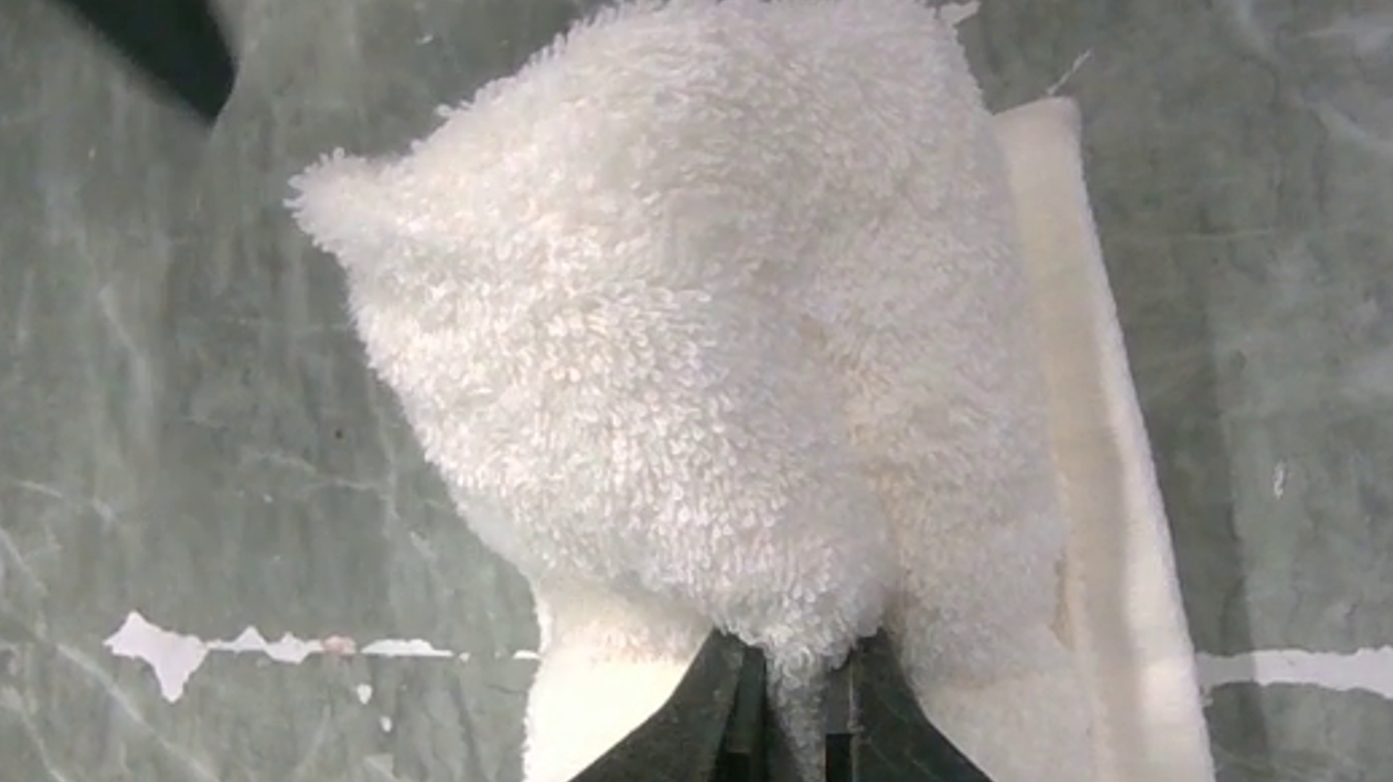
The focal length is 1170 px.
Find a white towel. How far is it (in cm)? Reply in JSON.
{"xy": [711, 350], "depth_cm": 12.1}
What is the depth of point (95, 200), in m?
0.29
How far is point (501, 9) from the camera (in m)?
0.23
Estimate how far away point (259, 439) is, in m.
0.25
